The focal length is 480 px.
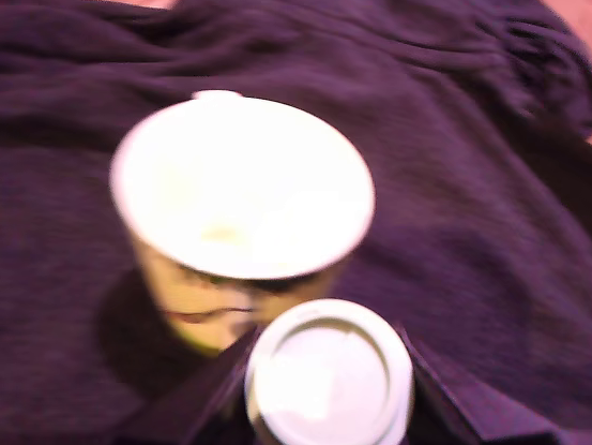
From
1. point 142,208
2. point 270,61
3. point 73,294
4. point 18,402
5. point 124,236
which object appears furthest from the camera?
point 270,61

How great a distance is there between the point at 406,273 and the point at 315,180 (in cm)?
9.1

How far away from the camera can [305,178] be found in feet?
0.568

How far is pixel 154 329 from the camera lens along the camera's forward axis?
0.675 feet

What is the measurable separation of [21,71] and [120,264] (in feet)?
0.458

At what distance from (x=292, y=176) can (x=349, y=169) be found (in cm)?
2.1

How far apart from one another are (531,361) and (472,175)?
0.102 m

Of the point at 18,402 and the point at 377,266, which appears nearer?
the point at 18,402

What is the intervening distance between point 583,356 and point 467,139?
12.8 cm

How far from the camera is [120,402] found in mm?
185

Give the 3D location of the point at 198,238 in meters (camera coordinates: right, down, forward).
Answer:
(-0.030, 0.005, 0.147)

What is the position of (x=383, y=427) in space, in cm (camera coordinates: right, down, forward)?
(1.7, 4.0, 9.3)

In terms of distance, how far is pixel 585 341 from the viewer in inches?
8.83

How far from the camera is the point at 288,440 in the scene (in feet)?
0.304

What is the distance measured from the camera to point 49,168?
0.255m

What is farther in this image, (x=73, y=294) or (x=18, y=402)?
(x=73, y=294)

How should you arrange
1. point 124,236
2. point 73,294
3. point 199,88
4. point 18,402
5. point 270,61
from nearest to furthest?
point 18,402
point 73,294
point 124,236
point 199,88
point 270,61

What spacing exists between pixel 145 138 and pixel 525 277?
19.0cm

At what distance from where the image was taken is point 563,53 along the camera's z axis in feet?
1.025

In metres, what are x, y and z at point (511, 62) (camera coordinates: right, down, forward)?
(0.128, -0.095, 0.288)

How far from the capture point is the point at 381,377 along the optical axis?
9.8 centimetres

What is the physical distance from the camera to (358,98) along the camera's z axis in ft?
0.908

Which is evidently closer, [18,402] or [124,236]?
[18,402]
